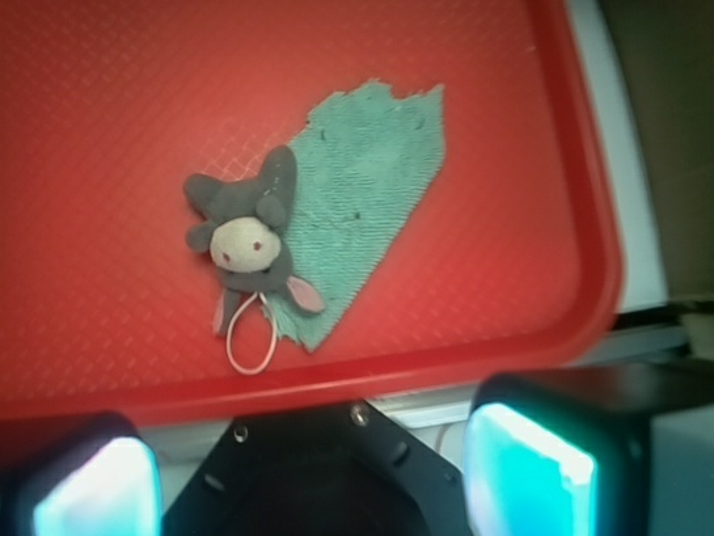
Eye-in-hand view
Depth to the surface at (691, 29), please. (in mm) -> around 231 mm
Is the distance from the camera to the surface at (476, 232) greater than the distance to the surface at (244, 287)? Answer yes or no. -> yes
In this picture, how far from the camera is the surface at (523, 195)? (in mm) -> around 251 mm
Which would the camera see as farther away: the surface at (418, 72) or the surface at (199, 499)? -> the surface at (418, 72)
